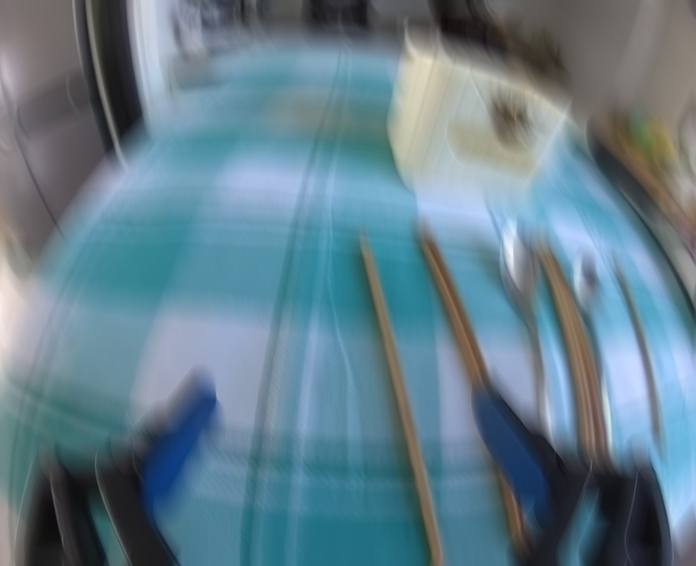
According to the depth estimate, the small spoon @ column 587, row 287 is 8 in from the camera.
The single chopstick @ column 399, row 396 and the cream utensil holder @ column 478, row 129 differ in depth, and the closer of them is the single chopstick.
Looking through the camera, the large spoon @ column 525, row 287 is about 8 in away.
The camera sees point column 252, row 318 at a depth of 7 in.
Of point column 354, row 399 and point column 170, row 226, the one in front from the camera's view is point column 354, row 399.
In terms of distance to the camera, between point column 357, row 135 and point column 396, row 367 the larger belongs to point column 357, row 135.
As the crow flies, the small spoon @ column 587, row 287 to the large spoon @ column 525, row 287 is 3 in.
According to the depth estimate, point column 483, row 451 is 6 in from the camera.
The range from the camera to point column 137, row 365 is 6 in.
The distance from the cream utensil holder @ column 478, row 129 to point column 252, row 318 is 9 in.
